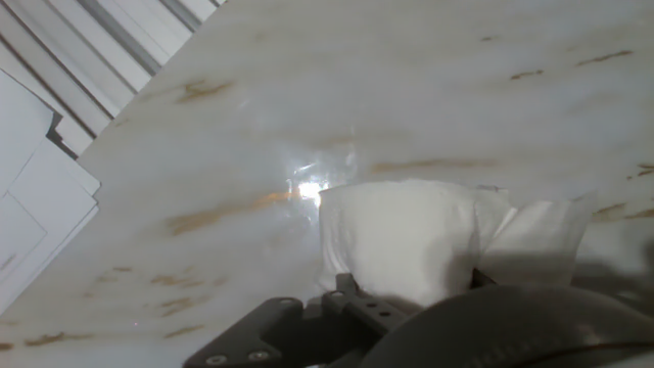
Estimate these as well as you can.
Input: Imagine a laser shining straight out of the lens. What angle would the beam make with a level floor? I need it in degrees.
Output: 81°
